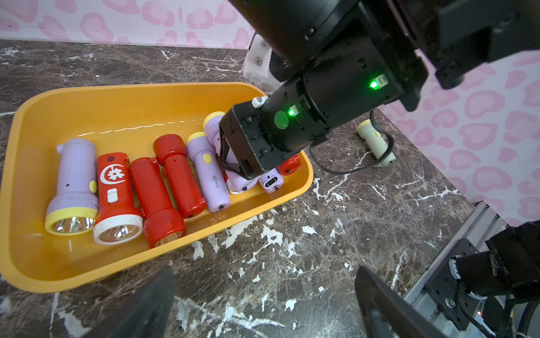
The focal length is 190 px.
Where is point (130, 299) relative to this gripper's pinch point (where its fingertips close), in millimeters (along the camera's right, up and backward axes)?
(-51, 4, 23)

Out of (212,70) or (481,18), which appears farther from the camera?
(212,70)

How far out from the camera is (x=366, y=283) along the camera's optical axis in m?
0.085

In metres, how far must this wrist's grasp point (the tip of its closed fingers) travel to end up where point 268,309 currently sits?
0.195

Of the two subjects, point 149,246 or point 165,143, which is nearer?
point 149,246

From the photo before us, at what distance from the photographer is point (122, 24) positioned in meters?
0.454

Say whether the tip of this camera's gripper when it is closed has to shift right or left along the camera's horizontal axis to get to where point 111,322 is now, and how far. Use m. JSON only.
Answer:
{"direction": "left", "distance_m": 0.050}

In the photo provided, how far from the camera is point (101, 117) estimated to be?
0.294m

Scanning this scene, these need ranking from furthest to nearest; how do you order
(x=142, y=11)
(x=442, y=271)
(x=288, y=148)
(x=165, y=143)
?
(x=142, y=11)
(x=442, y=271)
(x=165, y=143)
(x=288, y=148)

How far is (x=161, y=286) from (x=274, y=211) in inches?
9.94

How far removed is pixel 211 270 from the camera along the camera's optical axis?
253mm

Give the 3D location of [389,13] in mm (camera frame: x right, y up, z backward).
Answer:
(67, 77, -100)

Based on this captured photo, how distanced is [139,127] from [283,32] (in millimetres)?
316

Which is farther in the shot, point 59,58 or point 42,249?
point 59,58

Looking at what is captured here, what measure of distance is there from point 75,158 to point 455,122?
2.817 feet

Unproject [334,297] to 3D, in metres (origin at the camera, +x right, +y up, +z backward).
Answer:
(0.103, -0.178, -0.278)

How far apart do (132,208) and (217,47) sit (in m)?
0.543

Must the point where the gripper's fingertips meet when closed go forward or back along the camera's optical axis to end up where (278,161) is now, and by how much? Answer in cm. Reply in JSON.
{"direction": "forward", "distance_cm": 8.8}

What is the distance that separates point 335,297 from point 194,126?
36.3 centimetres

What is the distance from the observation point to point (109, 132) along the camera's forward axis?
310 mm

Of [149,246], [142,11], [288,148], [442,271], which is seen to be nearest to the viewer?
[288,148]

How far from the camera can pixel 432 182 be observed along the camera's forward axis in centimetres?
50.6

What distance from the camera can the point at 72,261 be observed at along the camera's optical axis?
21.3 centimetres

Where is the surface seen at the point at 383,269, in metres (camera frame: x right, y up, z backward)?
(0.206, -0.164, -0.326)

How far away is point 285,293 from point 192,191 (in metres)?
0.186

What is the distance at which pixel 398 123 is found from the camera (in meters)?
0.661

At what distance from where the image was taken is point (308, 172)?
30.2 cm
